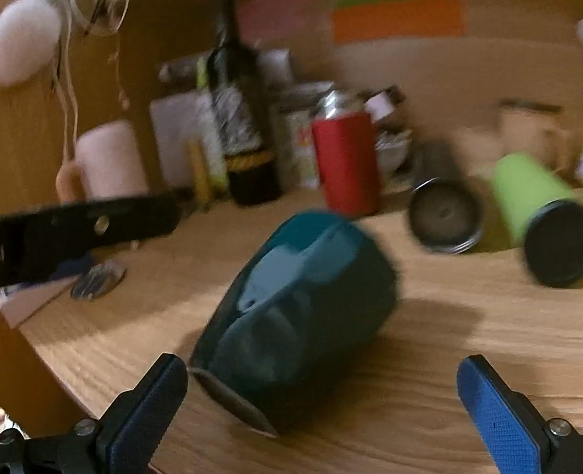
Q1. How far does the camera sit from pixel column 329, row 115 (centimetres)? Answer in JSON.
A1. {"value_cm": 29.5}

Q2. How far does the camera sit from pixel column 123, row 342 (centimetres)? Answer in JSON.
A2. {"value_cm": 20.3}

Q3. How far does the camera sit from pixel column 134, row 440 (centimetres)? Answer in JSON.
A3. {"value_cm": 6.8}

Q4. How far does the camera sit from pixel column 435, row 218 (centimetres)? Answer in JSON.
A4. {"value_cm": 23.5}

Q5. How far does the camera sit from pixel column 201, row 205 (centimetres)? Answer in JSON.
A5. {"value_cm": 46.0}

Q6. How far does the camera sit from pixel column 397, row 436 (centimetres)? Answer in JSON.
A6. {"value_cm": 11.0}

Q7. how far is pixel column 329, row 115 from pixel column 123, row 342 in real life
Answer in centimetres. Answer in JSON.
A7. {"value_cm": 26.4}

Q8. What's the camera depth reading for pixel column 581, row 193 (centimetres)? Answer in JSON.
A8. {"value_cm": 30.0}

